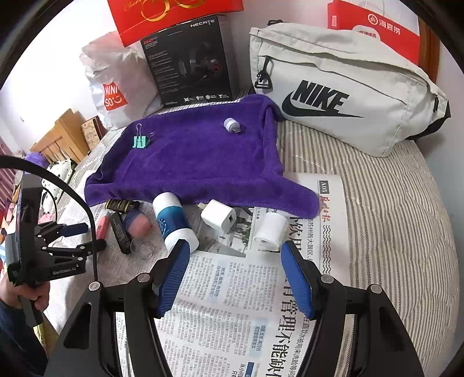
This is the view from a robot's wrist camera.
1. Against the white charger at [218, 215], is the Nike bag at [342, 84] positioned right or left in this shot?
right
2. For reaching the white charger, does the Nike bag at [342, 84] go up or down in the picture?
down
3. Does the white charger have a width larger than 19 mm?
yes
